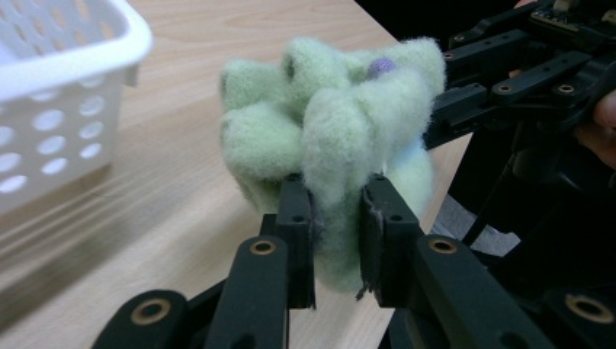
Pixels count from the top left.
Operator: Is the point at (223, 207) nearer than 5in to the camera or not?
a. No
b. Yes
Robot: a. No
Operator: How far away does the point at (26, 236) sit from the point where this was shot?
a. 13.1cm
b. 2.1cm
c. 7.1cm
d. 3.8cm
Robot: a. 13.1cm
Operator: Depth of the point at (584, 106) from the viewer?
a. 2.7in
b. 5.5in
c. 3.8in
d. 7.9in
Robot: b. 5.5in
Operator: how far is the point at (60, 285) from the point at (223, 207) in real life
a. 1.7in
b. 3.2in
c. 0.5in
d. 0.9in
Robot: b. 3.2in
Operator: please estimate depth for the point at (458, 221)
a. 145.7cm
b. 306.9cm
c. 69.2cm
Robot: a. 145.7cm
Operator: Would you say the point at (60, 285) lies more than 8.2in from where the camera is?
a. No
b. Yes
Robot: a. No
